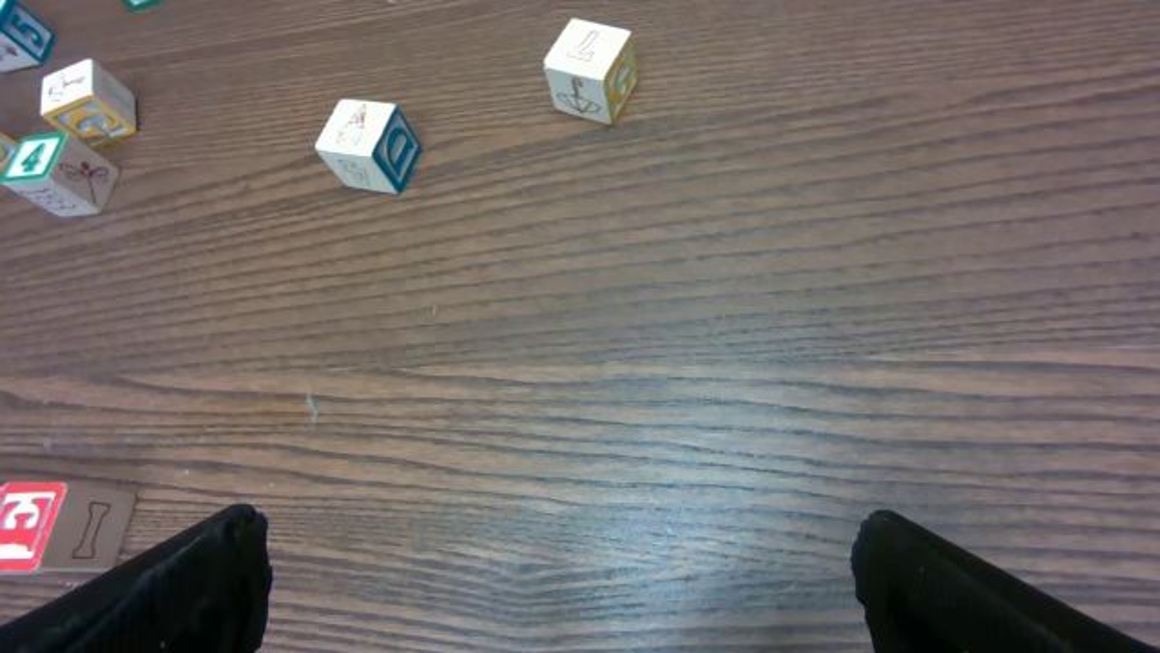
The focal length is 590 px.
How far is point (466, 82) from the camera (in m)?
0.304
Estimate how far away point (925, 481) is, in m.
0.191
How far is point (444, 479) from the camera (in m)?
0.220
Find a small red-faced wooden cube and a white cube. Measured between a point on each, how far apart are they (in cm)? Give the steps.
Small red-faced wooden cube: at (62, 517), depth ≈ 21.3 cm
White cube: at (589, 62), depth ≈ 25.3 cm
Offset across the image ≈ 26.6 cm
Depth offset = 25.3 - 21.3 = 4.0 cm
Distance = sqrt(offset across the image^2 + depth offset^2) = sqrt(26.6^2 + 4.0^2) = 26.9 cm
